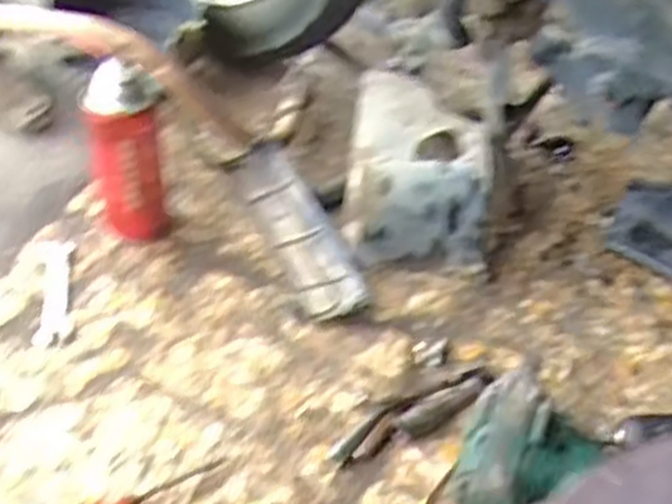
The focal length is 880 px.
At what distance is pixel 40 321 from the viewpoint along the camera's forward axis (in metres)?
0.741

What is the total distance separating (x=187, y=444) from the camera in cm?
66.5

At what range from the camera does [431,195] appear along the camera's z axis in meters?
0.764

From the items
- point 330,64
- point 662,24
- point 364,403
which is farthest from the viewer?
point 330,64

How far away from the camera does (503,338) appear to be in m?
0.762

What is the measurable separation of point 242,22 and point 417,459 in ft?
1.836

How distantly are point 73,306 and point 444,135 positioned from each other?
0.371m

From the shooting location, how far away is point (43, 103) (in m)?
0.914

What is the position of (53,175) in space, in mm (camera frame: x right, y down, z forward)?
(-278, -75, 886)

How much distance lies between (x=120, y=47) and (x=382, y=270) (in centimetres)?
31.0

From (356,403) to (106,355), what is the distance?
8.10 inches

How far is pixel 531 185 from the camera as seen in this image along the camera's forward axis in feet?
3.048

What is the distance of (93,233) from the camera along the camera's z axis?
0.825 metres

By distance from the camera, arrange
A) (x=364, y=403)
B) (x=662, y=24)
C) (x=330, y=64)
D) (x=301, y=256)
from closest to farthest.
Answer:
(x=662, y=24) → (x=364, y=403) → (x=301, y=256) → (x=330, y=64)

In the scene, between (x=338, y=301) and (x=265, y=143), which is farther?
(x=265, y=143)

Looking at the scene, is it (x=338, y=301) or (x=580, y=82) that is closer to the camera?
(x=580, y=82)

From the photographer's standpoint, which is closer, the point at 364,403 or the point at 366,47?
the point at 364,403

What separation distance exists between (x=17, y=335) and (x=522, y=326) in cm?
42.6

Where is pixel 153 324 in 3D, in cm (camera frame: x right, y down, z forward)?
(-15.3, 6.1, 74.9)

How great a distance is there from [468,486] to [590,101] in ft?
0.975

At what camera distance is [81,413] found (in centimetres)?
68.0

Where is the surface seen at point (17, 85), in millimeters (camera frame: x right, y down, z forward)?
(-333, -175, 942)

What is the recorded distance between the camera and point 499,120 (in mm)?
826
